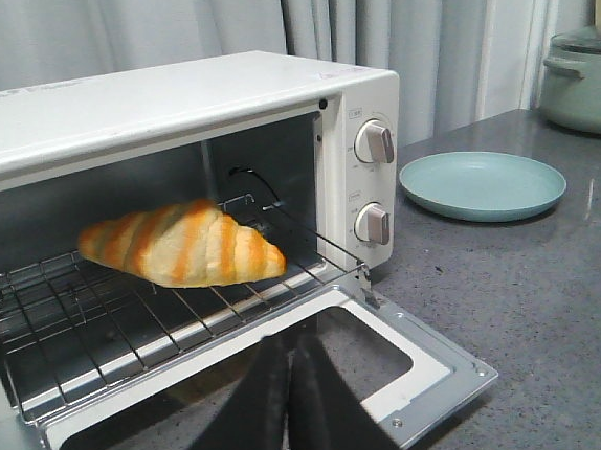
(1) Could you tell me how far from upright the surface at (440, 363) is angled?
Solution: 87°.
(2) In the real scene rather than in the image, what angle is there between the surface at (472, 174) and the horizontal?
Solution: 2°.
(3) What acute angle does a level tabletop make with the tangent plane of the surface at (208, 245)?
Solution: 46°.
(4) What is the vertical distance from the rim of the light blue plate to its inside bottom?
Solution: 0.7 inches.
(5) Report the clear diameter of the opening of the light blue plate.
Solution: 7.4 inches.
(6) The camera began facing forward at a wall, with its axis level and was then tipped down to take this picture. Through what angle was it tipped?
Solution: 27°.
